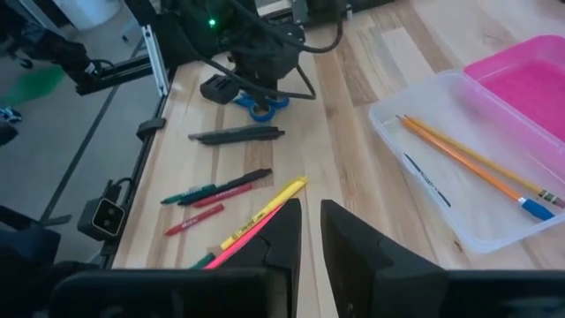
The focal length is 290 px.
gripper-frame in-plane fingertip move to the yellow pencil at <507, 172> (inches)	right: 9.1 and down: 2.5
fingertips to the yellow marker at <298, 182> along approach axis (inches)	9.6
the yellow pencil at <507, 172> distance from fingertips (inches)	12.0
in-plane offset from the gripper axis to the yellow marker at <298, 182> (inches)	right: 0.4 and down: 4.0
